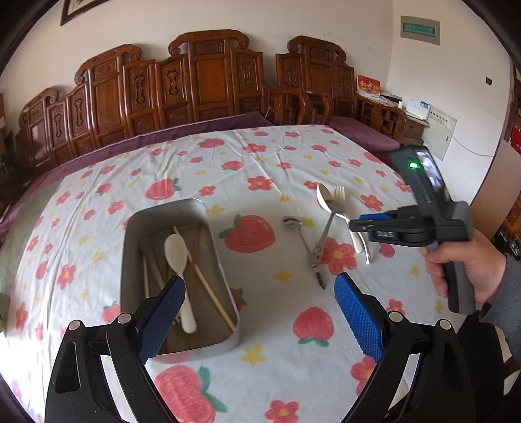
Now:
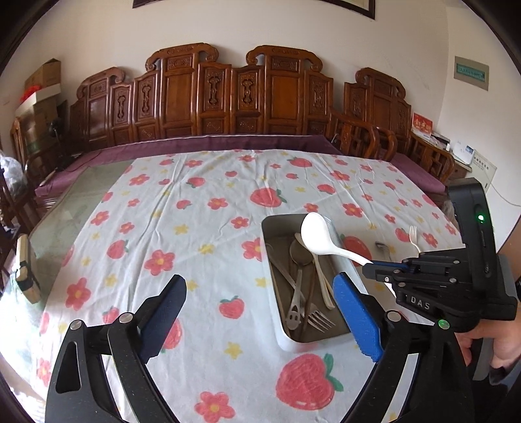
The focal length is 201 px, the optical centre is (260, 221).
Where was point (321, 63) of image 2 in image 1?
[248, 40]
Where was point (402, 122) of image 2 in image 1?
[346, 86]
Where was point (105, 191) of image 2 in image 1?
[39, 216]
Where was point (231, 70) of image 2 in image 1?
[155, 65]
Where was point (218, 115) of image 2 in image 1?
[147, 112]
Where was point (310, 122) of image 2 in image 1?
[242, 100]
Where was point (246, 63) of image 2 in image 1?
[169, 55]
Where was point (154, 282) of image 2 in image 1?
[61, 296]
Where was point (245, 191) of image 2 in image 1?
[143, 187]
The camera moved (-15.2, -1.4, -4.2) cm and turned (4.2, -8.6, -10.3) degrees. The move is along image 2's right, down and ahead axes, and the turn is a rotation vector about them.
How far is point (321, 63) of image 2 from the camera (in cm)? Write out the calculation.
In image 1: (248, 40)
Lens distortion: too large to triangulate
Depth by eye: about 100.9 cm
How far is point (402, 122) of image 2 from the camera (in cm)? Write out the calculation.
In image 1: (346, 86)
Lens distortion: too large to triangulate
Depth by eye: about 122.7 cm
